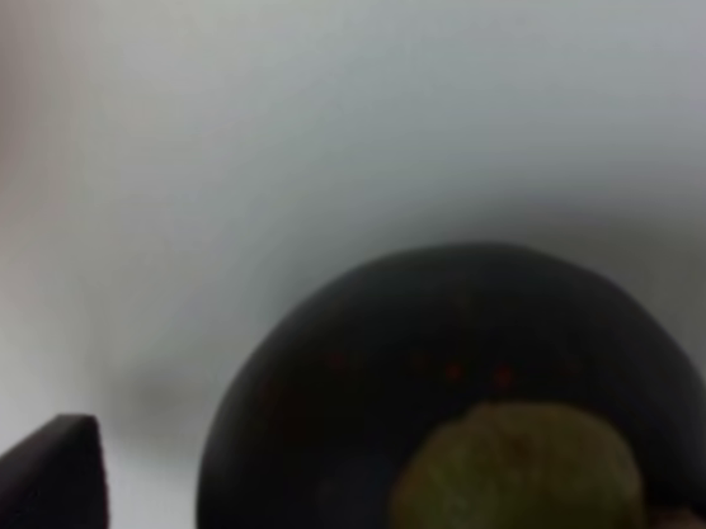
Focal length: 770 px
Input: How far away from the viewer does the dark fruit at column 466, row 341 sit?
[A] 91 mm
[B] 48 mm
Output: [A] 91 mm
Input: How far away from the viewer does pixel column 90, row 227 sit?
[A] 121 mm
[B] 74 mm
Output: [A] 121 mm
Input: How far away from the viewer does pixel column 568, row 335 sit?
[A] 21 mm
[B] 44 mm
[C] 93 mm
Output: [C] 93 mm
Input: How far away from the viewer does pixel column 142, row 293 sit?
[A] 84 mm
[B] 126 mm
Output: [B] 126 mm
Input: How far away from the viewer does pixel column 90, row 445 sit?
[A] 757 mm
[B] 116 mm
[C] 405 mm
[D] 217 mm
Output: [B] 116 mm
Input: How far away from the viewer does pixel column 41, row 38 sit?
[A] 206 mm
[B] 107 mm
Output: [B] 107 mm
